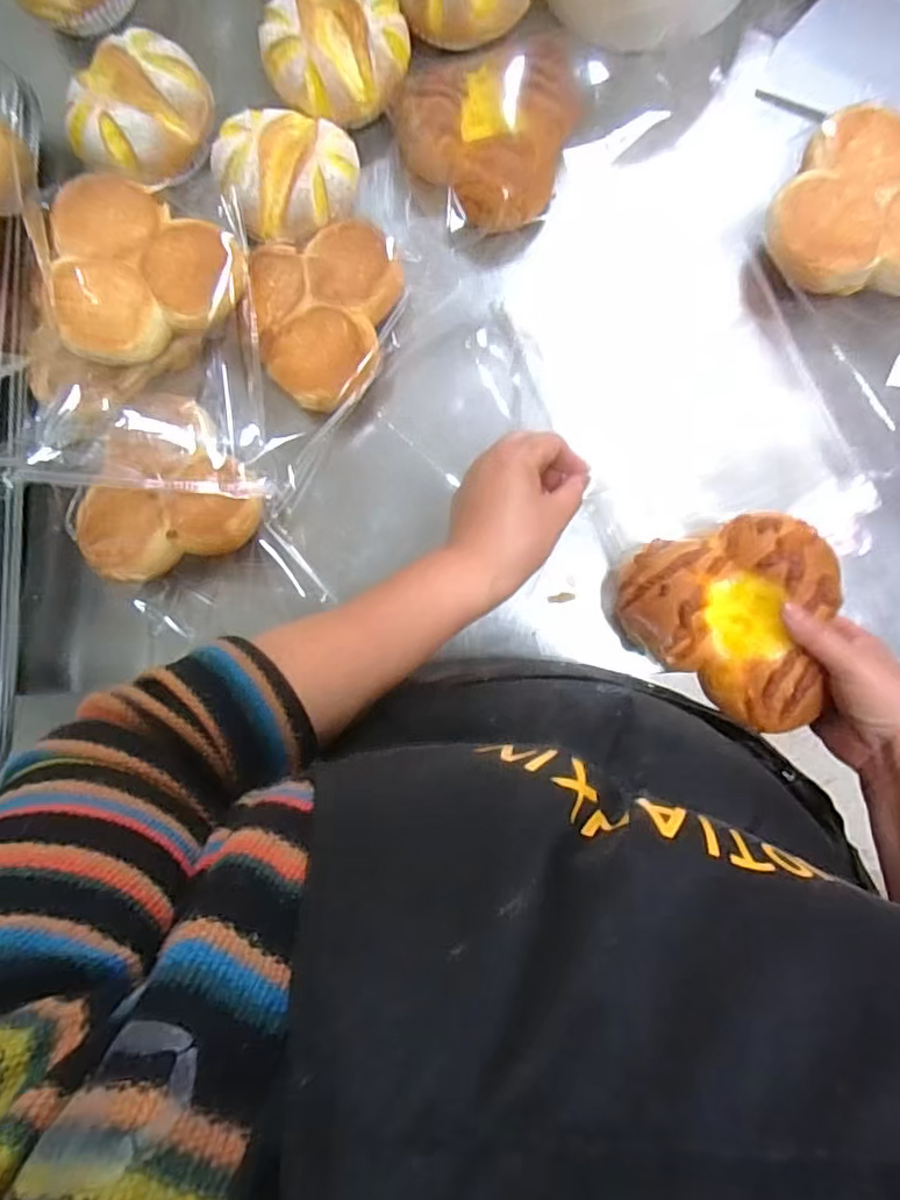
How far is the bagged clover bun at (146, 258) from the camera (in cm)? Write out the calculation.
Opposite edges: (49, 269), (245, 269)
True size ≈ 14.8 cm
Size in pixels = 245 − 49 = 196 px
Focal length ≈ 670 px
Depth = focal length × true size ÷ size in pixels = 670 × 14.8 ÷ 196 = 50.6 cm
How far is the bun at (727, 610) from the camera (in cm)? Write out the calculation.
Opposite edges: (612, 600), (843, 600)
True size ≈ 15.6 cm
Size in pixels = 843 − 612 = 231 px
Depth = focal length × true size ÷ size in pixels = 670 × 15.6 ÷ 231 = 45.2 cm
